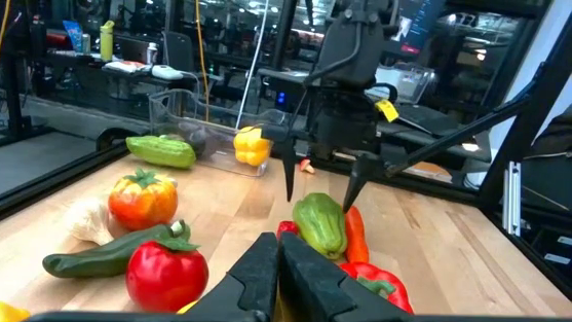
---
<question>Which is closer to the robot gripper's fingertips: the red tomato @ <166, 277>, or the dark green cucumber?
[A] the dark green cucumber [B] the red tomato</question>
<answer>B</answer>
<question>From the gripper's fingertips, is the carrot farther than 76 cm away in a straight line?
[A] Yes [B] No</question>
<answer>B</answer>
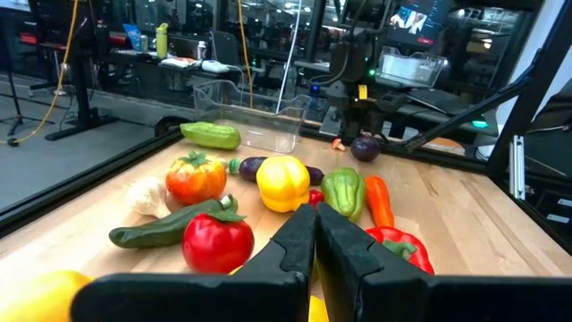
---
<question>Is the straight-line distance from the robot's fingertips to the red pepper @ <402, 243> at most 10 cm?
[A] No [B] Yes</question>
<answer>A</answer>
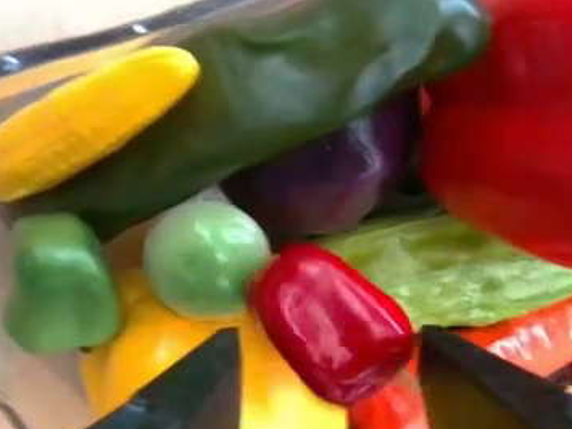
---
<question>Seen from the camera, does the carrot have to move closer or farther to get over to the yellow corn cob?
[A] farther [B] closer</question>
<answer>B</answer>
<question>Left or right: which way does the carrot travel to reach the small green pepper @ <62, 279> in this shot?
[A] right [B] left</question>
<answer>B</answer>
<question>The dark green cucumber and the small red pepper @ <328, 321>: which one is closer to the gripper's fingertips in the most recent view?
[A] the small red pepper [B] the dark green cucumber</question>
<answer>A</answer>
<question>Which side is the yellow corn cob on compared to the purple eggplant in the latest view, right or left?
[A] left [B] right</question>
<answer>A</answer>
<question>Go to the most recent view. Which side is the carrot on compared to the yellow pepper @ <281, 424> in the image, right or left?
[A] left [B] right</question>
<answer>B</answer>
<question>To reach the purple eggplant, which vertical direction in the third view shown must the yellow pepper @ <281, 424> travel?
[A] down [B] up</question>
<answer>B</answer>
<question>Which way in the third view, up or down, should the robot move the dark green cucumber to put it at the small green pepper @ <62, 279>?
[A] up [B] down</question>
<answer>B</answer>
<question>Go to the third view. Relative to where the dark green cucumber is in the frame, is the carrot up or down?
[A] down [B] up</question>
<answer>A</answer>
